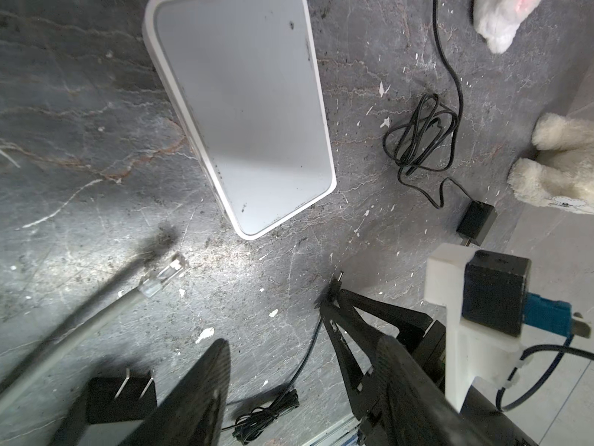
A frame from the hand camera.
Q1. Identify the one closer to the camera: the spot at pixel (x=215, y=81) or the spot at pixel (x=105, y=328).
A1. spot at pixel (x=215, y=81)

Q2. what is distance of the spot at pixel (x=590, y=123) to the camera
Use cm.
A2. 34.2

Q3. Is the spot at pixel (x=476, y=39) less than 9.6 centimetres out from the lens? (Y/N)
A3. N

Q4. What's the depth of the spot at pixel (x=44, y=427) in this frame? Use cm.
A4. 14.0

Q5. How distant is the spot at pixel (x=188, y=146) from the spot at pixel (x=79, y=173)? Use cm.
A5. 4.5

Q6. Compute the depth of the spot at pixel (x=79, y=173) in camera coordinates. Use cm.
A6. 10.8

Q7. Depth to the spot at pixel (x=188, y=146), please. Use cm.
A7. 12.6

